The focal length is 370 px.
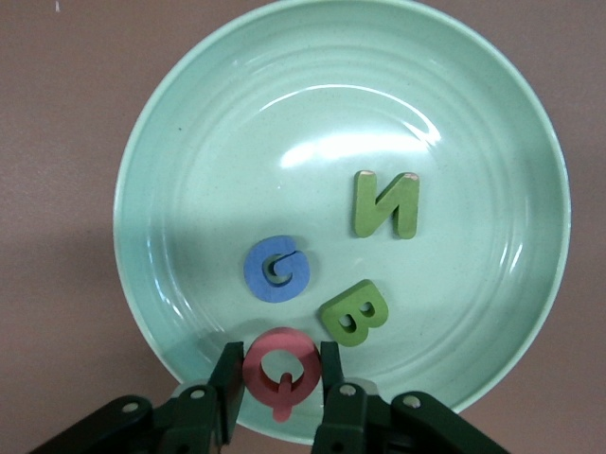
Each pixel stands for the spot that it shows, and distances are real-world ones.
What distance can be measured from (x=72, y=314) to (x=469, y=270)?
0.658 ft

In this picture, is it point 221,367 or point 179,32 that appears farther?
point 179,32

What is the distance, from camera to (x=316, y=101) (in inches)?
6.68

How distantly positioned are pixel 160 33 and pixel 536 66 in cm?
18.0

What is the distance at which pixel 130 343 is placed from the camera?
0.187 m

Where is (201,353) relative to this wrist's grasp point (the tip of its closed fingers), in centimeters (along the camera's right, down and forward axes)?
(-3.9, 0.0, 1.0)

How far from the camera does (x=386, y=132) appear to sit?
6.79 inches

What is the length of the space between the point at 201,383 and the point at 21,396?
13.2cm

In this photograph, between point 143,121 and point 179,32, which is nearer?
point 143,121

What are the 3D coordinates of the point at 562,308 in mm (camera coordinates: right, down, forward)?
(135, 42, 190)

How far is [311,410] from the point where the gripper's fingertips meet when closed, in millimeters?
36

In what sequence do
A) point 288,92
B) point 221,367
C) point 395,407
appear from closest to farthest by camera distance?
point 395,407
point 221,367
point 288,92

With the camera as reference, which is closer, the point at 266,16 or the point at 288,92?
the point at 266,16

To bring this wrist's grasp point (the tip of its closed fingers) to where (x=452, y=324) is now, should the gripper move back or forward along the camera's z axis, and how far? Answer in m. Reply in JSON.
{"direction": "forward", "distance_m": 0.019}

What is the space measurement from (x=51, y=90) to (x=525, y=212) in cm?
23.0

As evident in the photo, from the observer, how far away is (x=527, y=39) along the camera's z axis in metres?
0.174

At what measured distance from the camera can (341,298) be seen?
17.7 cm

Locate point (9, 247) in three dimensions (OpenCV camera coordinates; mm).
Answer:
(-146, 9, 180)

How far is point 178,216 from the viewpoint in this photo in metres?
0.172

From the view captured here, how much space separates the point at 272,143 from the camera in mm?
172

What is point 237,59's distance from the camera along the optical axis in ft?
0.514

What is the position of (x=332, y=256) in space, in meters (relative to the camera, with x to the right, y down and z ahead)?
(0.014, 0.014, 0.180)

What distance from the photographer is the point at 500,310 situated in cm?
17.5

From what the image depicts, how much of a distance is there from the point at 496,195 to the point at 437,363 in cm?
8.7

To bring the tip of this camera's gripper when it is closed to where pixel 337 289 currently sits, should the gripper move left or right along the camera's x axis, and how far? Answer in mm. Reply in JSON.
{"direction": "right", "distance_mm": 27}

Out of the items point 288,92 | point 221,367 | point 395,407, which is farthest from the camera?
point 288,92

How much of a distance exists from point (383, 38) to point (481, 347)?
0.493 ft
